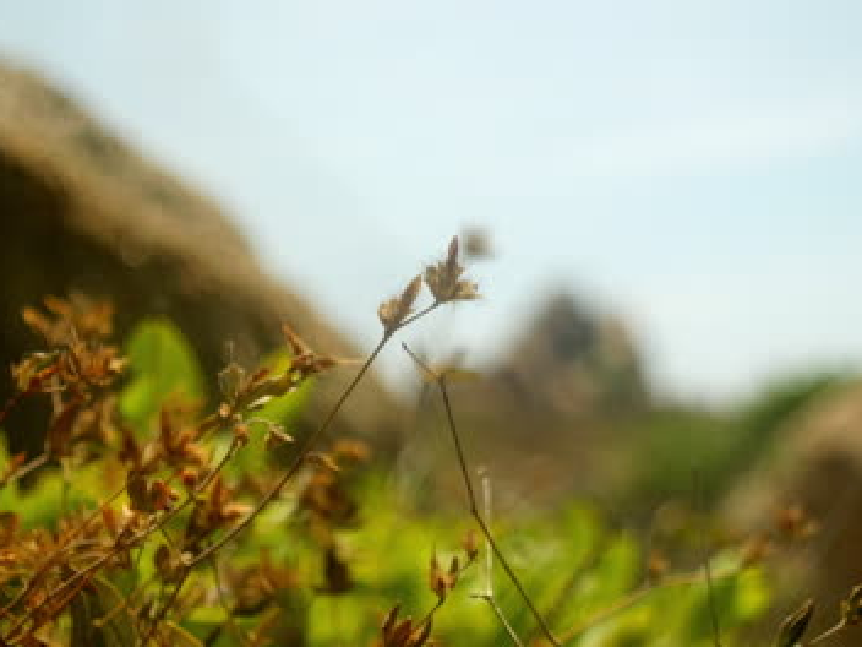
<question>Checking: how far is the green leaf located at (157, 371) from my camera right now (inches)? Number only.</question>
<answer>25.0</answer>
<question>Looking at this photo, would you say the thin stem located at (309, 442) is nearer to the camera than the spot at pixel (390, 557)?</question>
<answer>yes</answer>
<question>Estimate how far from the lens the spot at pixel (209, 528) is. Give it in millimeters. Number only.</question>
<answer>479</answer>
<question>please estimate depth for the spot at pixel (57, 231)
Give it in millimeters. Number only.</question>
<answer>893</answer>
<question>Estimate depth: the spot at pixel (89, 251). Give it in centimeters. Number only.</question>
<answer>90.3</answer>
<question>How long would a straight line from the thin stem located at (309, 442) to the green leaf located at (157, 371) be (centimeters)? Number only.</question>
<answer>20.7</answer>
